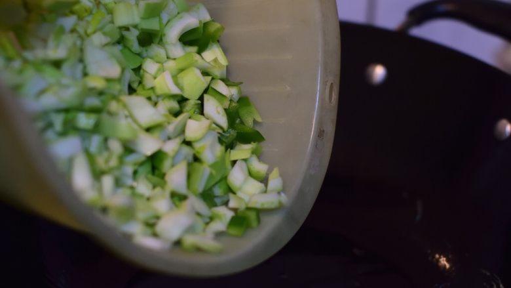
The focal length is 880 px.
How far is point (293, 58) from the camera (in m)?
0.355
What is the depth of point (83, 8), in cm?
32.7
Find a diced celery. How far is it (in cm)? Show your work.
Location: (143, 111)
Edge pixels: (122, 96), (159, 124)
Size in the image = √((159 - 122)² + (124 - 96)²) = 46 px
Actual size ≈ 1.6 cm
Distance = focal length · actual size / size in the image = 880 · 1.6 / 46 = 30.6 cm
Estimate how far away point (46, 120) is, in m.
0.280
